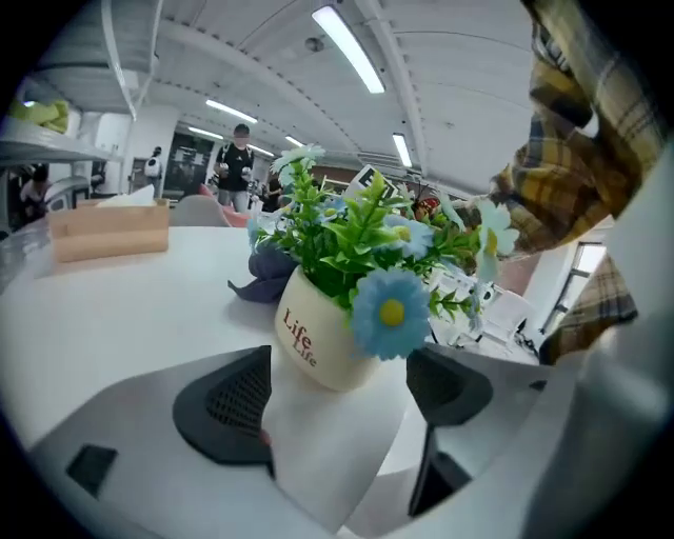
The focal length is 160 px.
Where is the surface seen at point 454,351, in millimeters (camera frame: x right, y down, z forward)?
(55, 40, 62)

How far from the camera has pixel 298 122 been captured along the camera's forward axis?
3196 millimetres

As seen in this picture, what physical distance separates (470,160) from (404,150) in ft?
4.694

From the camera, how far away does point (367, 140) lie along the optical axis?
11.105ft

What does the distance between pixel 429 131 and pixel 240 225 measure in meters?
3.477

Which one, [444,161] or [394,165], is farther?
[394,165]

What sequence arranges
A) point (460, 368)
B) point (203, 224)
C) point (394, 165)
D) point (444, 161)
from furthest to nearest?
point (394, 165) → point (444, 161) → point (203, 224) → point (460, 368)

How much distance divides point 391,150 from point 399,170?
65.1 centimetres

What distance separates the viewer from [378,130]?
108.21 inches

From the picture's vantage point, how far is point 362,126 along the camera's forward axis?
2.822 m

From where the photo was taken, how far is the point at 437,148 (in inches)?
101.19

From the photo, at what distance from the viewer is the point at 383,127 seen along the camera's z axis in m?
2.608

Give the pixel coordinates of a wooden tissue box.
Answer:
[108,232]

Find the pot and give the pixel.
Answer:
(315,340)

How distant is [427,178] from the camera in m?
3.916

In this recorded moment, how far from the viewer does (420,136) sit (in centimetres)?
228.5

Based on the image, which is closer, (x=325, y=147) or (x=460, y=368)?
(x=460, y=368)

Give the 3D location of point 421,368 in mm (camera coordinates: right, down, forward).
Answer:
(40, 49, 65)
